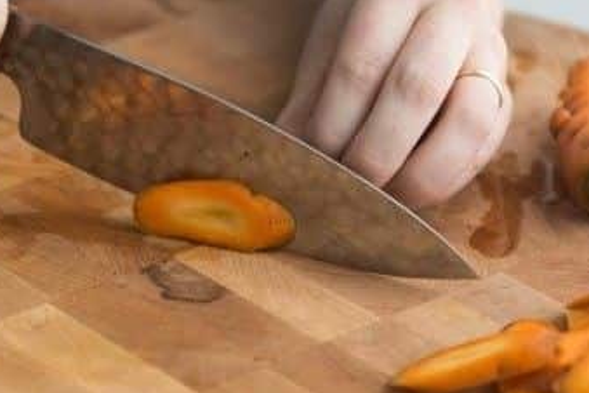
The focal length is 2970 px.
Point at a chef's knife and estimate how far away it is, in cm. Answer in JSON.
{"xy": [202, 145], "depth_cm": 112.5}
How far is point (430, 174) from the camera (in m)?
1.136
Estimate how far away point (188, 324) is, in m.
1.059
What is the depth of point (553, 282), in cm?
109.4
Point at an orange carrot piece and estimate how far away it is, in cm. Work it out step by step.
Pixel: (482, 360)
Opposite edges: (393, 386), (560, 334)
Size in the image = sqrt((560 - 393)^2 + (386 - 334)^2) = 175 px
Actual size: about 6.0 cm
Distance from the camera = focal length * actual size / size in the image = 2970 * 6.0 / 175 = 101.8 cm
